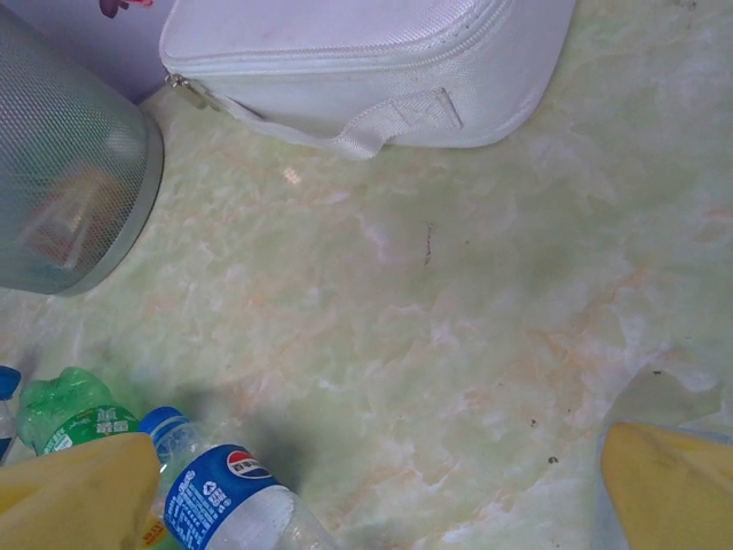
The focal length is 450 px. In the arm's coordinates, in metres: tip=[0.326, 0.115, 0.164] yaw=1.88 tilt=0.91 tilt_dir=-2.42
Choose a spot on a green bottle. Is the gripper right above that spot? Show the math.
Green bottle: pixel (69, 418)
Going straight down, the gripper lands at: (523, 447)
Error right in the image ≈ -0.279 m
Error up in the image ≈ 0.024 m
Image right, in the arm's axes = (cos(yaw), sin(yaw)) = (cos(1.88), sin(1.88)) = (-0.304, 0.953)
Image up, in the arm's axes = (-sin(yaw), cos(yaw)) = (-0.953, -0.304)
Move = error right * image right + error up * image up = -0.279 * (-0.304, 0.953) + 0.024 * (-0.953, -0.304) = (0.062, -0.273) m
Target = tip + move = (0.326, 0.115) + (0.062, -0.273) = (0.388, -0.158) m
Length of the move = sqrt(0.062^2 + (-0.273)^2) = 0.280 m
Lined up (within 0.02 m)? 0.280 >= 0.02, so no
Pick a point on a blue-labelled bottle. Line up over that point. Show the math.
Blue-labelled bottle: pixel (223, 504)
Going straight down, the gripper lands at: (523, 447)
Error right in the image ≈ -0.138 m
Error up in the image ≈ -0.023 m
Image right, in the arm's axes = (cos(yaw), sin(yaw)) = (cos(1.88), sin(1.88)) = (-0.304, 0.953)
Image up, in the arm's axes = (-sin(yaw), cos(yaw)) = (-0.953, -0.304)
Move = error right * image right + error up * image up = -0.138 * (-0.304, 0.953) + (-0.023) * (-0.953, -0.304) = (0.064, -0.125) m
Target = tip + move = (0.326, 0.115) + (0.064, -0.125) = (0.390, -0.010) m
Length of the move = sqrt(0.064^2 + (-0.125)^2) = 0.140 m
Lined up before the move (within 0.02 m)? 0.140 >= 0.02, so no
